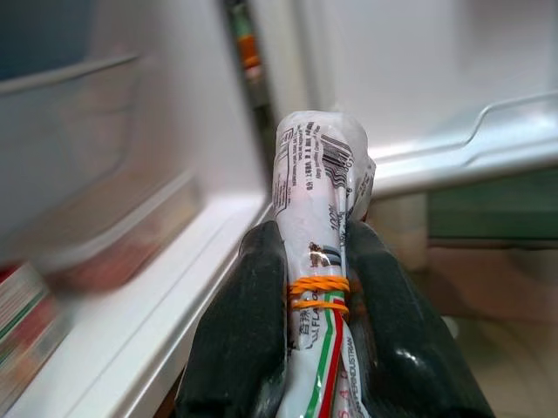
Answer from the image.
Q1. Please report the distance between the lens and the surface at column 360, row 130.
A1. 12.3 cm

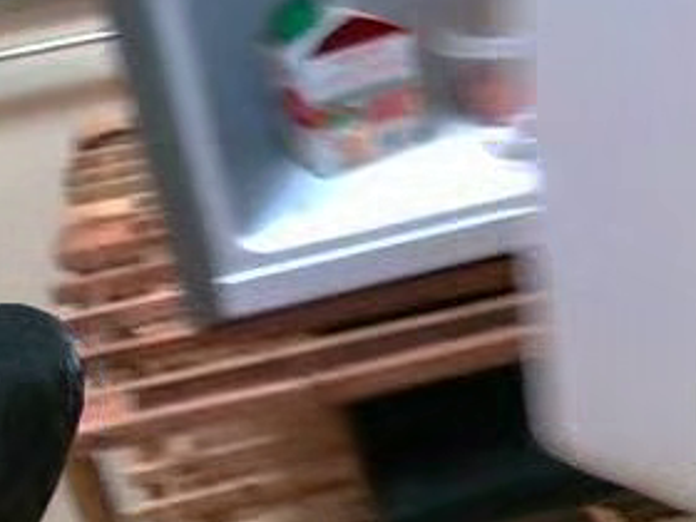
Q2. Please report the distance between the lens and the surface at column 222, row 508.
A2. 75.6 cm

